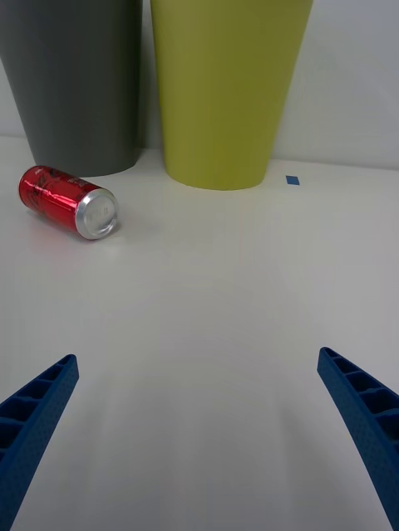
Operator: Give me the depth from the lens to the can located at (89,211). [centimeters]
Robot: 30.6 cm
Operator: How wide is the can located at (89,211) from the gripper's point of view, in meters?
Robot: 0.050 m
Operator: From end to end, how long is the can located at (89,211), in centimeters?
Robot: 10.9 cm
